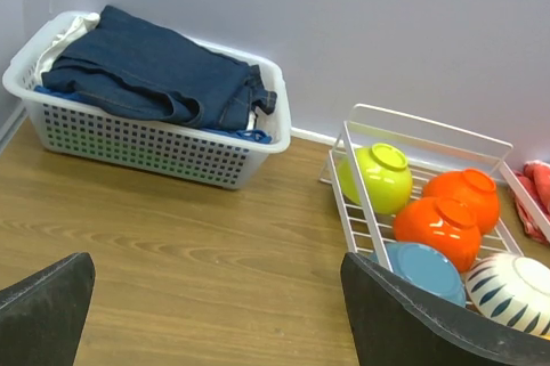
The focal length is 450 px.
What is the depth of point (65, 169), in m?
0.574
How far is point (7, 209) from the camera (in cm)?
50.3
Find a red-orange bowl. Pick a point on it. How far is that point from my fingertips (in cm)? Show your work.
Where the fingertips would meet: pixel (215, 264), depth ≈ 14.9 cm
Red-orange bowl: pixel (471, 186), depth ≈ 61.0 cm
Forward = object depth − fingertip depth = 61.0 − 14.9 = 46.1 cm
Right of the fingertips ≈ 33.2 cm
Down from the fingertips ≈ -4.9 cm
Straight-line distance = √(forward² + right² + down²) = √(46.1² + 33.2² + (-4.9)²) = 57.0 cm
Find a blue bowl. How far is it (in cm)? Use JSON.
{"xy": [420, 265], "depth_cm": 47.4}
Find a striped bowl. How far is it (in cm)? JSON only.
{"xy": [511, 289], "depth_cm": 48.5}
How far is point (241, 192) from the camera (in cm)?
63.2
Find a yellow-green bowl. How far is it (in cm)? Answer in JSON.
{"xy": [385, 165], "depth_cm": 58.2}
